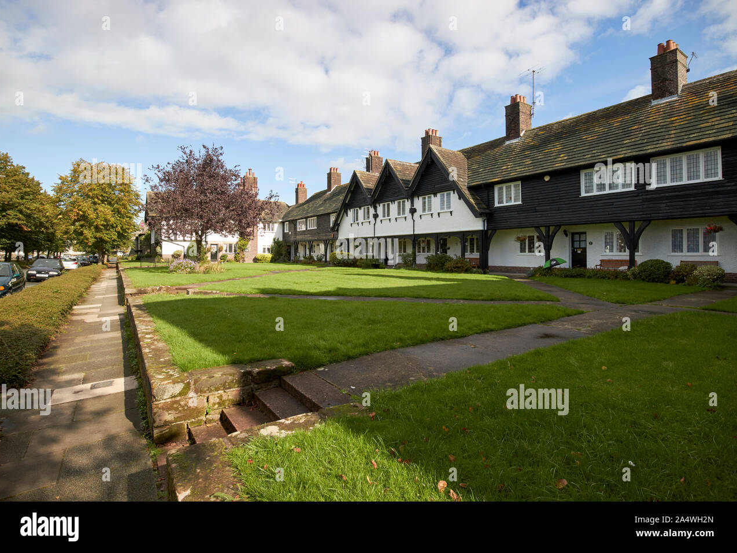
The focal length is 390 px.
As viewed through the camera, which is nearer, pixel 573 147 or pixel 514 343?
pixel 514 343

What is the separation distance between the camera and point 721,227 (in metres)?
17.9

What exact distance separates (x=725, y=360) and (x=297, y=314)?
313 inches

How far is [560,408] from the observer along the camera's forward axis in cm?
399

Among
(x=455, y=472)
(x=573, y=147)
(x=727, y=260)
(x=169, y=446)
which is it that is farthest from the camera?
(x=573, y=147)

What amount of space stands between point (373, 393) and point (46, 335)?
317 inches

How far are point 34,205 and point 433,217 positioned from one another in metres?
43.9

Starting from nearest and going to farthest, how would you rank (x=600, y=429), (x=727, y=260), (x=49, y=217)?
1. (x=600, y=429)
2. (x=727, y=260)
3. (x=49, y=217)

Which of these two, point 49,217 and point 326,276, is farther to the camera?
point 49,217

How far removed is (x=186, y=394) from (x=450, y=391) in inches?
121

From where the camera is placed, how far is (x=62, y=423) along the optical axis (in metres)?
4.97

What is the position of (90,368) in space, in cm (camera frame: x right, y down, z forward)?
(-526, 173, 732)

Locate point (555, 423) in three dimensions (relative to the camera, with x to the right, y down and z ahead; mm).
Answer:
(1758, 1379, 3659)

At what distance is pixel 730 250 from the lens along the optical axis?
1798 cm

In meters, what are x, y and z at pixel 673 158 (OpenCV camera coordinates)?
(14.66, -5.69, 18.72)

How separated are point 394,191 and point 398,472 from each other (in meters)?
33.6

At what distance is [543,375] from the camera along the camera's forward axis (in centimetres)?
498

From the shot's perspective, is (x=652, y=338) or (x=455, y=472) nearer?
(x=455, y=472)

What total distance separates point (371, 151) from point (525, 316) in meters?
36.0

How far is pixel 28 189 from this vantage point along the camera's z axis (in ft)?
145

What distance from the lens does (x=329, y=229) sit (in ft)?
153

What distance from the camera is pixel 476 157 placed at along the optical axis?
31014mm

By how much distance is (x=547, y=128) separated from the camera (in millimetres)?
27326
